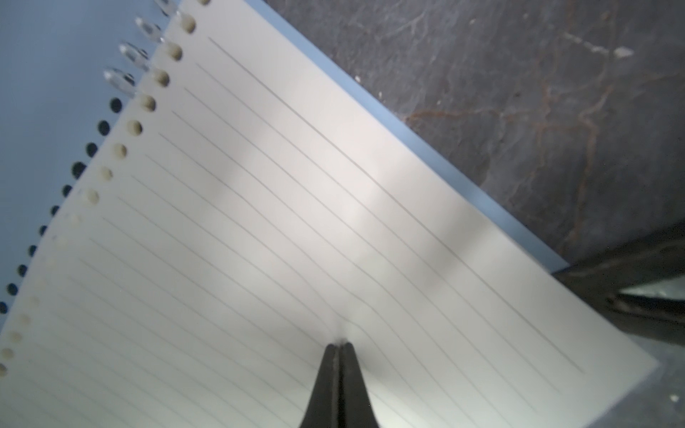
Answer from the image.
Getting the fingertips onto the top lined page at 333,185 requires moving 0.3 cm left, 5.8 cm up and 2.0 cm forward.
